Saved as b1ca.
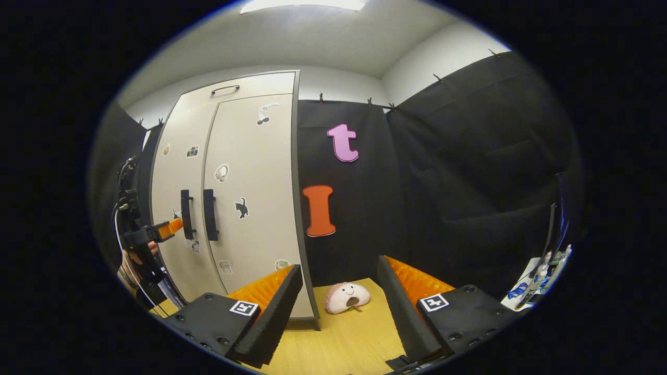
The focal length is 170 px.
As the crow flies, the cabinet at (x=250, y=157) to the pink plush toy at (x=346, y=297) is 32.5 inches.
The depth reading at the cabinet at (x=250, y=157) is 15.9 inches.
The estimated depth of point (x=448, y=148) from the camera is 30.0 inches.
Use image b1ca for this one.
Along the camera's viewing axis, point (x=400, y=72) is 58.8 inches out.
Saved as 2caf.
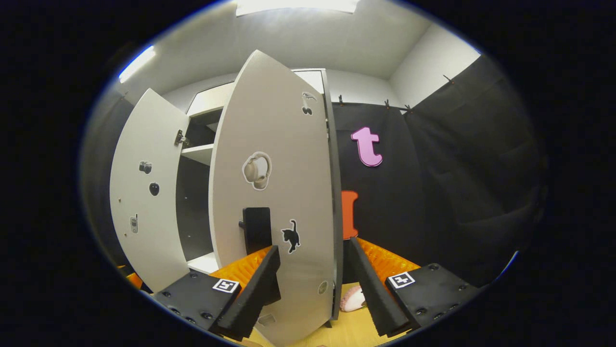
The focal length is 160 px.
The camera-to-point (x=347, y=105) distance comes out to 39.4 inches.
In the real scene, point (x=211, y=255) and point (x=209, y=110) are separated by 26.9 inches, point to point.
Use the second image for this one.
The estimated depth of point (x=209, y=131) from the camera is 22.5 inches.
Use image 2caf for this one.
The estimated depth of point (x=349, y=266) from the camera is 30.6 inches.
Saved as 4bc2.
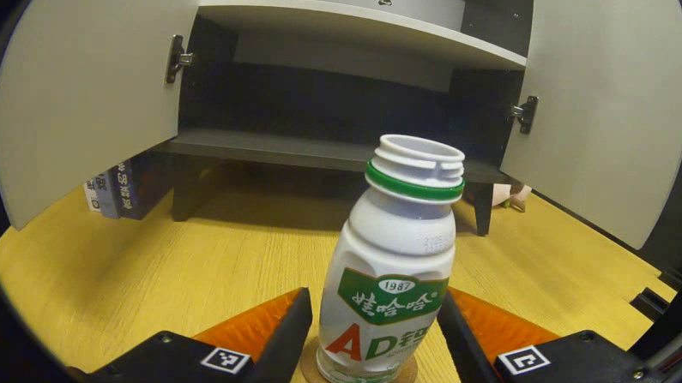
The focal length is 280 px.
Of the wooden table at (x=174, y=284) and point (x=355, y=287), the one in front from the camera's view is point (x=355, y=287).
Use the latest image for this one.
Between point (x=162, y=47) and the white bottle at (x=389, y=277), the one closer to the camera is the white bottle at (x=389, y=277).
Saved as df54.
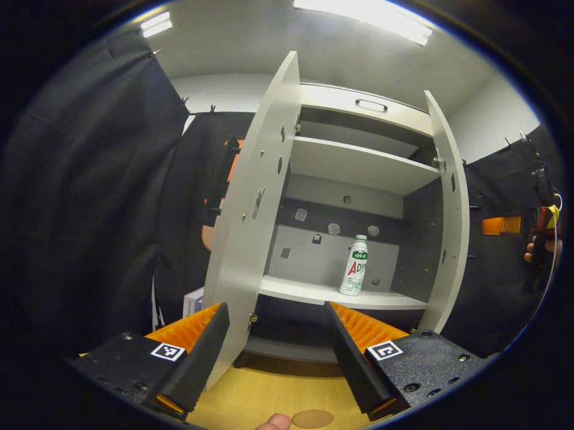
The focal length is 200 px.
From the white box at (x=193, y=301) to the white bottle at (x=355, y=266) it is 18.6 inches.
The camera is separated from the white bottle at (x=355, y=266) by 19.9 inches.
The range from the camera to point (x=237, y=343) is 11.4 inches.
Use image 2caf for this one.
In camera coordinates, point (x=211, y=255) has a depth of 19.9 inches.
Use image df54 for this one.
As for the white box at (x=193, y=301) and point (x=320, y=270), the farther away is point (x=320, y=270).
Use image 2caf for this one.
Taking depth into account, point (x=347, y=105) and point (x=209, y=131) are 36.8 inches apart.
